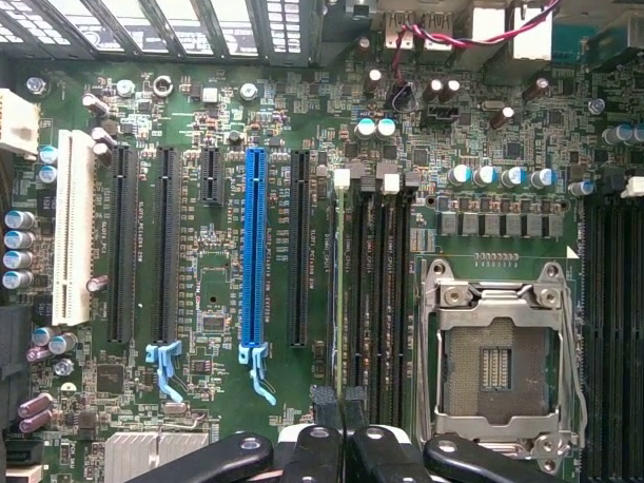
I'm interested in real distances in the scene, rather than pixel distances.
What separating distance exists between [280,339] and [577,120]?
0.601 feet

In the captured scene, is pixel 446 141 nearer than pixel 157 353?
No

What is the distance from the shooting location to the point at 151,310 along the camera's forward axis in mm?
195

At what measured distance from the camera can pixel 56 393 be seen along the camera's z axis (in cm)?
19.2

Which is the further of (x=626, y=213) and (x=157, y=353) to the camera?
(x=626, y=213)

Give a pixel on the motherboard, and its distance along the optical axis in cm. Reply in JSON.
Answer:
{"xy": [214, 272], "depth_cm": 19.8}

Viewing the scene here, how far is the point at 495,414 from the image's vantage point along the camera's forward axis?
7.82 inches

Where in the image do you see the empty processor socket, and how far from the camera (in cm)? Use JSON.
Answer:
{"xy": [496, 363], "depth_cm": 20.0}

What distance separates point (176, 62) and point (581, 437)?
26.7 cm

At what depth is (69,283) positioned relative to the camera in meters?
0.181

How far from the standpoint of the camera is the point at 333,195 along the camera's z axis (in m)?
0.199

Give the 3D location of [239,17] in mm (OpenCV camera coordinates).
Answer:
(-32, -88, 162)

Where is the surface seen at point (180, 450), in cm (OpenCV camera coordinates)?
(-6.5, 9.7, 18.9)

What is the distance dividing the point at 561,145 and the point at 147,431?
24.6 centimetres

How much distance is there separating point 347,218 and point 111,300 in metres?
0.116

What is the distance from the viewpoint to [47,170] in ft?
0.618

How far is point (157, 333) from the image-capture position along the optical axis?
0.192m

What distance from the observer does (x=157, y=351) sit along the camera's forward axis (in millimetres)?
183
